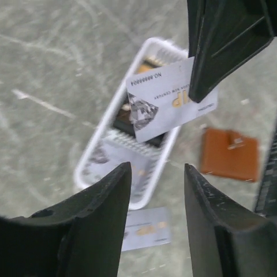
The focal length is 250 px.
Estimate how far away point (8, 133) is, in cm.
36.0
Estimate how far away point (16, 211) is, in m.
0.337
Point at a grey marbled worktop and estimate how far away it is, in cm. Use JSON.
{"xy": [10, 87], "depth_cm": 37.7}
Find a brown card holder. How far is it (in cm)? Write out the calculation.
Pixel: (229, 155)
Edge pixels: (226, 177), (233, 131)
Apparent size = sqrt((233 - 226)^2 + (177 - 131)^2) = 47 px
Physical size ≈ 8.0 cm
Depth = focal length * physical size / apparent size = 250 * 8.0 / 47 = 42.6 cm
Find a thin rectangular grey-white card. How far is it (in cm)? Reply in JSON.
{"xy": [169, 99], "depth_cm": 19.5}
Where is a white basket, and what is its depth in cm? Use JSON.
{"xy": [95, 151], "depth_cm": 37.3}
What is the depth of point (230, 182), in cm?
42.8
